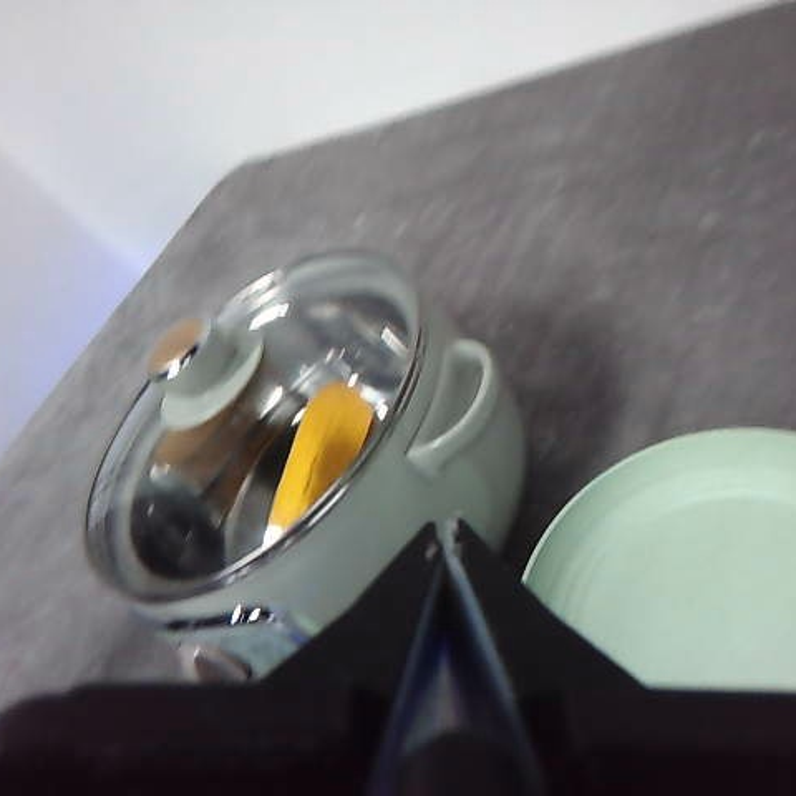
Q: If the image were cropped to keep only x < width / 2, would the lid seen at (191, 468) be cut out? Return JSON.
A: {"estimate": "no"}
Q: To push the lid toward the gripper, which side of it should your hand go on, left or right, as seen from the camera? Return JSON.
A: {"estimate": "left"}
